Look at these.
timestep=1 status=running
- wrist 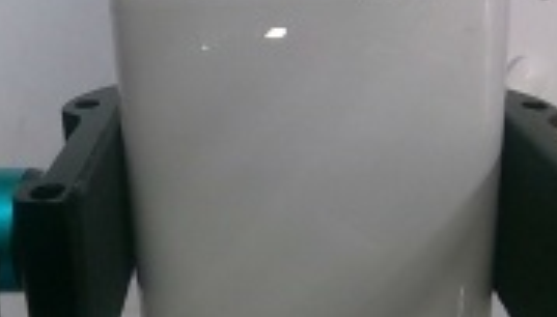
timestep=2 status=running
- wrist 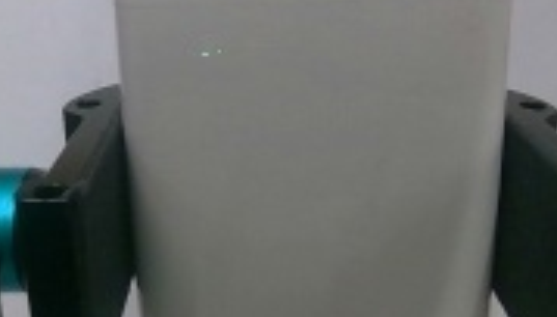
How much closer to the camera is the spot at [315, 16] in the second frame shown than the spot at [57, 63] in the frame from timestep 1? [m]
0.178 m

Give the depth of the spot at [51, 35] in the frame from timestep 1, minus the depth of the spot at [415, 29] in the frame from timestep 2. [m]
0.176 m

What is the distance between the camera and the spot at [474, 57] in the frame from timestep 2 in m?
around 0.080 m

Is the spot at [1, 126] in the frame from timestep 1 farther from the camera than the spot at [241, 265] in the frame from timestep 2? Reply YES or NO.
YES

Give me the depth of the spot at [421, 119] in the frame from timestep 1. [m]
around 0.075 m

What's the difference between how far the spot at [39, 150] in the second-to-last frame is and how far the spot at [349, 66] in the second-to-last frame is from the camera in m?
around 0.186 m

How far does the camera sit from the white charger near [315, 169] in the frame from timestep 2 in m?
around 0.082 m

